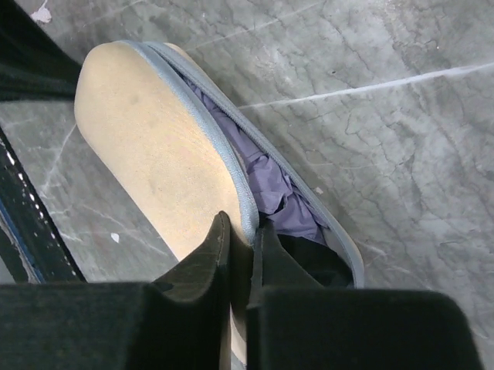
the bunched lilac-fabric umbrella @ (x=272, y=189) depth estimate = 16 centimetres
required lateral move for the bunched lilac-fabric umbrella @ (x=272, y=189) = Right
